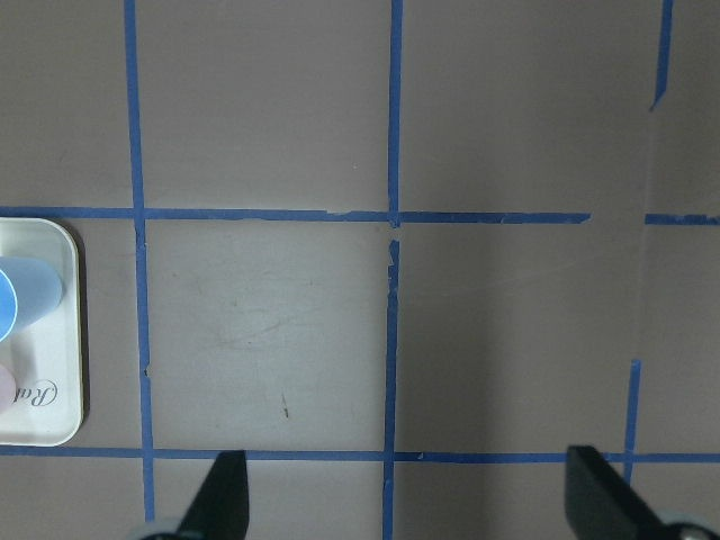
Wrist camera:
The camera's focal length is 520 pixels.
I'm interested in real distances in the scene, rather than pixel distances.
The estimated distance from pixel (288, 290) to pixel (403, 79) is 8.8 inches.
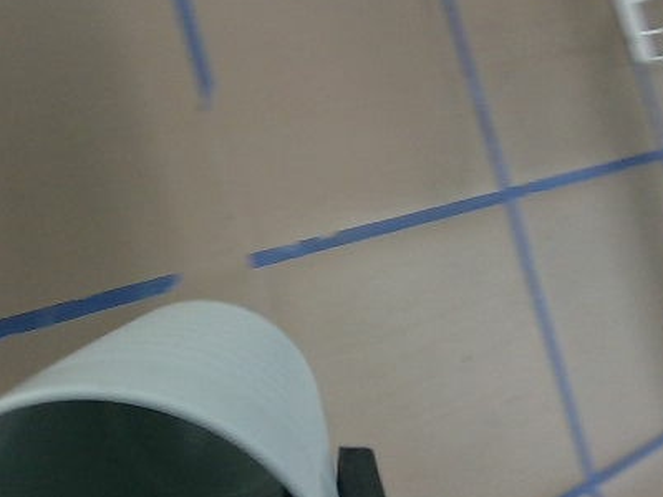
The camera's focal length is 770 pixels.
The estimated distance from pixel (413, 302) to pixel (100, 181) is 9.6 inches.
